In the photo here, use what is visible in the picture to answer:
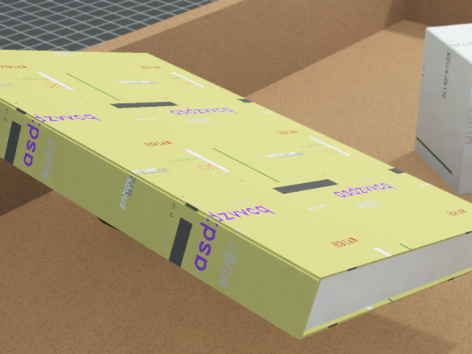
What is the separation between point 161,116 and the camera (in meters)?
0.457

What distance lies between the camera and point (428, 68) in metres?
0.592

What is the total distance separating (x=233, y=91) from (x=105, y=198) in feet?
1.047

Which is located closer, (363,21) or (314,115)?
(314,115)

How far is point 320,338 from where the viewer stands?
1.489 feet

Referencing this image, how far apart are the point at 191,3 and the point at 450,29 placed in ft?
1.196

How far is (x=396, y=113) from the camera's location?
676mm

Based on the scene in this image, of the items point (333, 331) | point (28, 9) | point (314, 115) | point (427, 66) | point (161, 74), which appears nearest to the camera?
point (333, 331)

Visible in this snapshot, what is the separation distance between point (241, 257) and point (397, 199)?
11.6cm

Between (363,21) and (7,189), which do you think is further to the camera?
(363,21)

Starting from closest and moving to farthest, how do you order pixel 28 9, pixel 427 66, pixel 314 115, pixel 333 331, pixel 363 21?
pixel 333 331 < pixel 427 66 < pixel 314 115 < pixel 363 21 < pixel 28 9

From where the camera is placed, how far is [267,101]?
2.280 ft

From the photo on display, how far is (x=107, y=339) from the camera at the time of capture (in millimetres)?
453

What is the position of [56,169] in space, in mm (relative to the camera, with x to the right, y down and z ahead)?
(-73, -3, 396)

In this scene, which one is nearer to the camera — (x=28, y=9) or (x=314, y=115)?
(x=314, y=115)

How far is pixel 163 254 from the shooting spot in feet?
1.198

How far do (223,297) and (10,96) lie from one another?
0.144m

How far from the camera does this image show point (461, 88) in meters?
0.553

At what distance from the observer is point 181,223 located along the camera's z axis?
14.11 inches

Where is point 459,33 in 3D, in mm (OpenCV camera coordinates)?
(132, -85, 579)

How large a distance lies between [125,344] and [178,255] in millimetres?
105

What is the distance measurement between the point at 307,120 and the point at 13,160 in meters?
0.293

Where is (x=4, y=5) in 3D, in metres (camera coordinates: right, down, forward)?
(-0.211, -0.156, 0.894)
